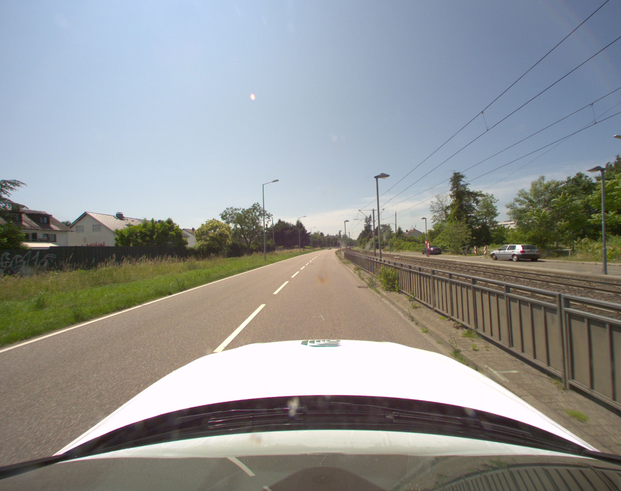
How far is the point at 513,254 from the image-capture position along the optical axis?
19690 millimetres

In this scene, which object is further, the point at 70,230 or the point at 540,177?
the point at 70,230

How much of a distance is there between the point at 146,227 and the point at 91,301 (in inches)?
1376

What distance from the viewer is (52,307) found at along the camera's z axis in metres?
6.34

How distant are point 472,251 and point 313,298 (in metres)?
32.4

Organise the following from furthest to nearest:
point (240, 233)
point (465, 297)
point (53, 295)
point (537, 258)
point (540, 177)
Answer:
point (240, 233)
point (540, 177)
point (537, 258)
point (53, 295)
point (465, 297)

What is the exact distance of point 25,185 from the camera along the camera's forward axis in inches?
654

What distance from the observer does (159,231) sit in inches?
1409

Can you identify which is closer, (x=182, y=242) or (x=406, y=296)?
(x=406, y=296)

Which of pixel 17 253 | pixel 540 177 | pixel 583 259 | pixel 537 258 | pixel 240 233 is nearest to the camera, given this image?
pixel 17 253

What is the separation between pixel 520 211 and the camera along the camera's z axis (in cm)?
2170

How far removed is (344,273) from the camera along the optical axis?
13.5 m

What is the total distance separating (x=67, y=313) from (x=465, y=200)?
6143cm

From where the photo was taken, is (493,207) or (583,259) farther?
(493,207)

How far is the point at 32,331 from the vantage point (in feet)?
15.3

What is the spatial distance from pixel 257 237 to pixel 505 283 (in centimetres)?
4758

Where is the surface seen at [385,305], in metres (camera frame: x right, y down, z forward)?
(1.92, 1.52, 6.12)

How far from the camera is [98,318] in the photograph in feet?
18.6

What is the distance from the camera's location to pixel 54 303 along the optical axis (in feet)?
22.2

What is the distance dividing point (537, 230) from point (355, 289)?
22.0 meters

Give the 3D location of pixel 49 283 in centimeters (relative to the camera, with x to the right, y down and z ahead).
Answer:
(-927, 134, 888)

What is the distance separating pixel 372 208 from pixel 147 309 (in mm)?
35339

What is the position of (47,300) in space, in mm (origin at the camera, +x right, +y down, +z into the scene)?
(-7143, 1478, 6784)
